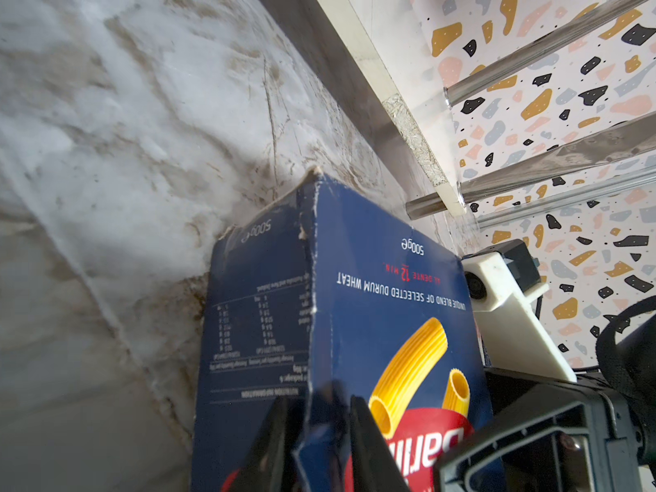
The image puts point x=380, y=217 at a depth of 0.129 m.
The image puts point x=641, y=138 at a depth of 0.252 m.
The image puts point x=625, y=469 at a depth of 0.128 m.
